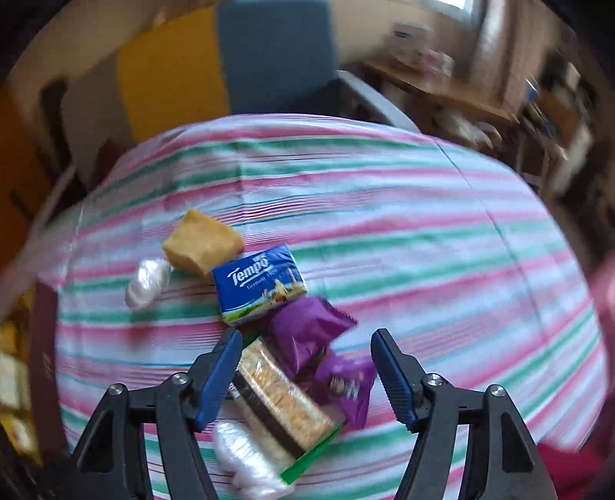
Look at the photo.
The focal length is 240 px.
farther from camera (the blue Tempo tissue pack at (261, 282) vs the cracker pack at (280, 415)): The blue Tempo tissue pack.
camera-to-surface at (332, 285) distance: 218 mm.
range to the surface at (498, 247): 232 mm.
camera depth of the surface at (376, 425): 153 mm.
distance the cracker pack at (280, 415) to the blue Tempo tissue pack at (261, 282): 105 mm.
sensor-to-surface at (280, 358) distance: 172 mm.
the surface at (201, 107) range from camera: 590 mm.
